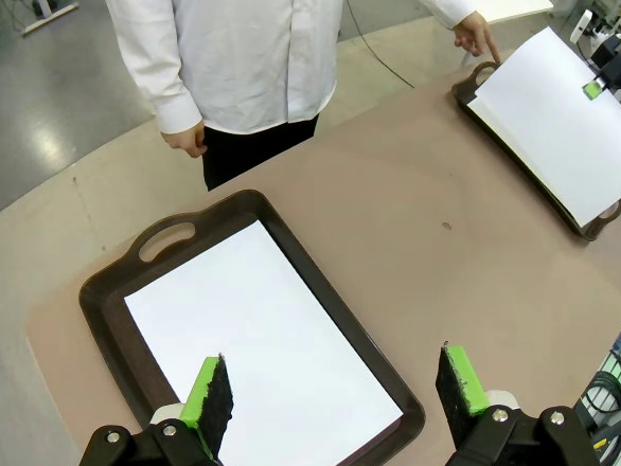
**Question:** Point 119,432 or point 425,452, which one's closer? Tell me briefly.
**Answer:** Point 119,432, it seems.

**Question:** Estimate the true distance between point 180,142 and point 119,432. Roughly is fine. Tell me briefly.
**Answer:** 613 millimetres

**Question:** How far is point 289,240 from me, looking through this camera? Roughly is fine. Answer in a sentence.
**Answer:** I'd estimate 497 millimetres.

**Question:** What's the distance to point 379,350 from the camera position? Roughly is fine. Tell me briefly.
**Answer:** Depth: 468 millimetres.

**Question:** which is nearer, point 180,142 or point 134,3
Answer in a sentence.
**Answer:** The closer one is point 134,3.

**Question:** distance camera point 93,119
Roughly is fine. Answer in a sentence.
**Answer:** It's roughly 1631 millimetres from the lens.

